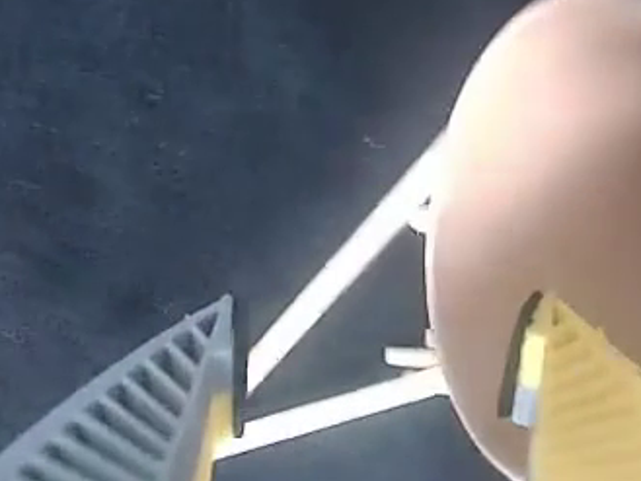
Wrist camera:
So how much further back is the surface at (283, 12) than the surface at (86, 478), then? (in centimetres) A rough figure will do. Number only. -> 6
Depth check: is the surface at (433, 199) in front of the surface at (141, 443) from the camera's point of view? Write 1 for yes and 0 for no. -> 0
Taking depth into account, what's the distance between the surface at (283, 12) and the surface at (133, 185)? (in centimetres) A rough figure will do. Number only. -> 5
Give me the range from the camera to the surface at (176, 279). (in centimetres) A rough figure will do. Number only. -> 19
